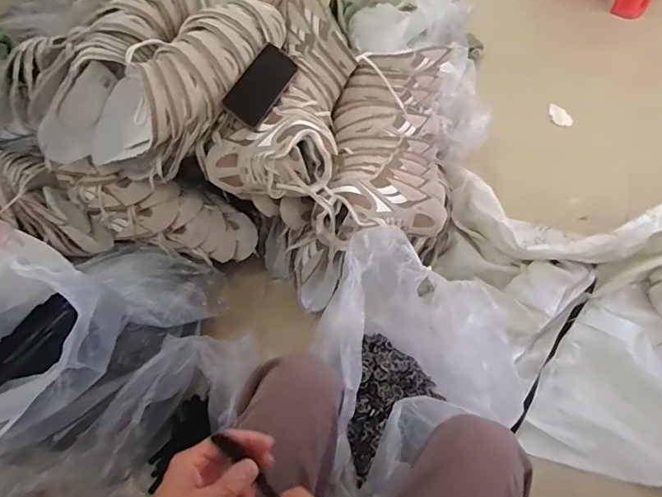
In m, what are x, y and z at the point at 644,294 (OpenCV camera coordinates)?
(0.693, 0.100, 1.062)

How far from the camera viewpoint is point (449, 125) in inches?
45.48

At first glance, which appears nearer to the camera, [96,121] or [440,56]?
[96,121]

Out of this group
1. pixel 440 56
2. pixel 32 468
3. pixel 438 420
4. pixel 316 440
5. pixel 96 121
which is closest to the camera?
pixel 316 440

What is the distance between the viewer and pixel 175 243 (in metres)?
0.978

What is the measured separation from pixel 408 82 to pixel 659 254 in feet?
2.169

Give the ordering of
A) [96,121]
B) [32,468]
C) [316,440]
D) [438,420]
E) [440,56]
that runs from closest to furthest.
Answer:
[316,440] < [438,420] < [32,468] < [96,121] < [440,56]

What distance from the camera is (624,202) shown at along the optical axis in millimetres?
1246

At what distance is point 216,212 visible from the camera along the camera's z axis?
3.192 ft

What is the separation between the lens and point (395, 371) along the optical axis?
742 millimetres

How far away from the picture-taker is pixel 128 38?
2.755ft

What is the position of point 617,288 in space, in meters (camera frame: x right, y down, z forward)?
(0.620, 0.085, 1.036)

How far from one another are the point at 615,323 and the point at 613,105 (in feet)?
2.787

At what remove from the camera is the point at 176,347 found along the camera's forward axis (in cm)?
86.9

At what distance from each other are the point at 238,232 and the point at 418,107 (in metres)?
0.474

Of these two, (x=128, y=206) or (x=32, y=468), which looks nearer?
(x=32, y=468)

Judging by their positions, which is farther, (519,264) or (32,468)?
(519,264)

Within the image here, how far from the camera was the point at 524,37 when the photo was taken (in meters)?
1.758

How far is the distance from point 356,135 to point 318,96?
0.102m

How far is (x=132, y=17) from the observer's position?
0.833m

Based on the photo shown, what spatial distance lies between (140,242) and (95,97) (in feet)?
0.990

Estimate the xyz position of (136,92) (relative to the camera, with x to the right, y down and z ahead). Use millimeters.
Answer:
(-368, -294, 856)

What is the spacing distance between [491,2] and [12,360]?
2028 mm
